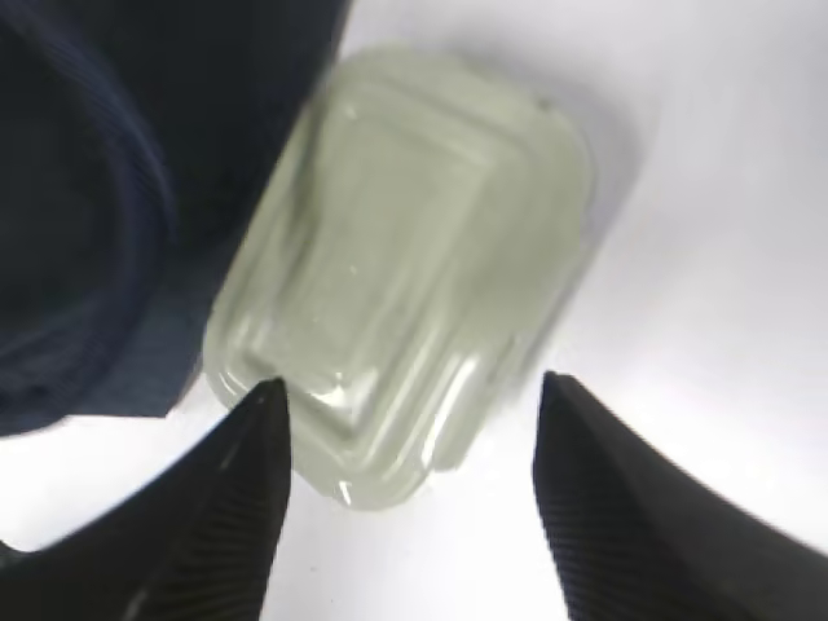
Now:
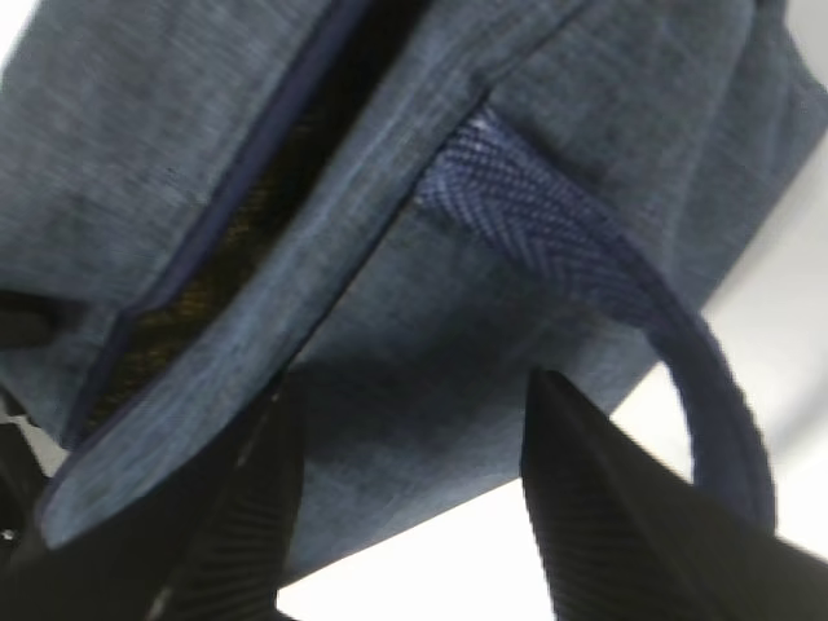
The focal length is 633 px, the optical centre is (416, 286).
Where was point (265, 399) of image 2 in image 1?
on the gripper
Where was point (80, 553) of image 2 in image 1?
on the gripper
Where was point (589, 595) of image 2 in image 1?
on the gripper
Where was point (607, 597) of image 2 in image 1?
on the gripper
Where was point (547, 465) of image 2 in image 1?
on the gripper
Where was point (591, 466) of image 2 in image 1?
on the gripper
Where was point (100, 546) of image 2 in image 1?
on the gripper
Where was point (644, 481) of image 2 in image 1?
on the gripper
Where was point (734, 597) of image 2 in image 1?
on the gripper
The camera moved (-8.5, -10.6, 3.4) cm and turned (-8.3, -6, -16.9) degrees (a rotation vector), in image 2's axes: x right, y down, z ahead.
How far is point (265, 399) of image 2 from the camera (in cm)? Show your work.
In image 1: it moves with the camera, so can't triangulate
Depth by eye ≈ 10.4 cm
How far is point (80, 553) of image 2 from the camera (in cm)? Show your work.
In image 1: it moves with the camera, so can't triangulate
Depth by eye ≈ 6.6 cm
